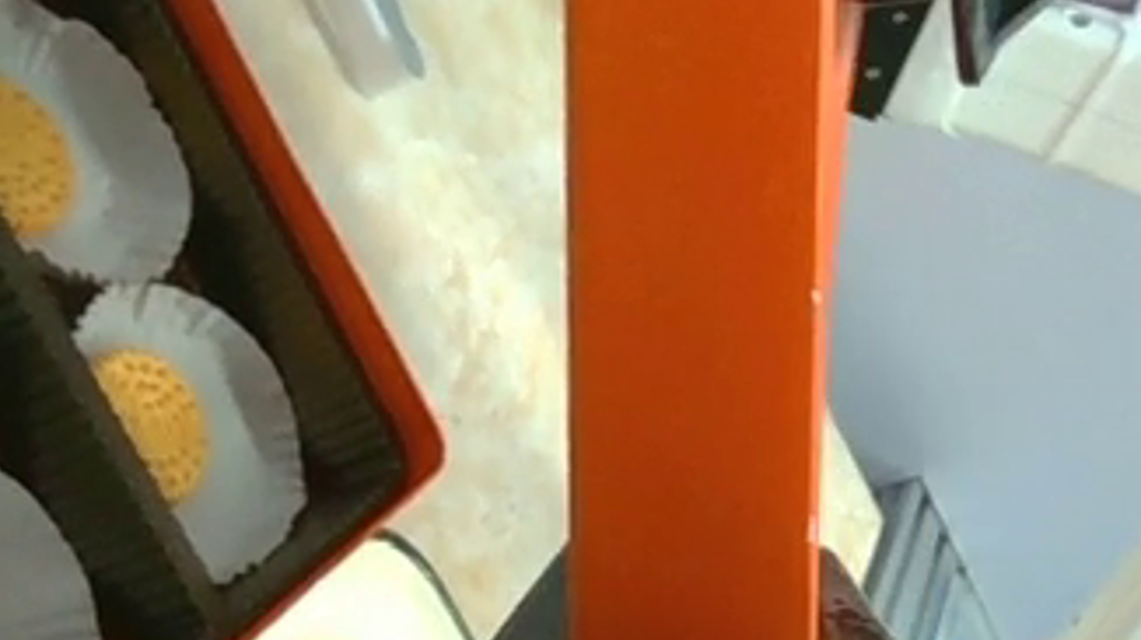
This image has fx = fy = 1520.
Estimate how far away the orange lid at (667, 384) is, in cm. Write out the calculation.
Real size ~ 1.8 cm
Edges: (572, 384), (824, 384)
Size in pixels = 824 - 572 = 252 px
Depth = focal length * real size / size in pixels = 1520 * 1.8 / 252 = 10.9 cm
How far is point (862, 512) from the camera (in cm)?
93.8
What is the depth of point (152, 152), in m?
0.461
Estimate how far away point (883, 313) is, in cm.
99.1
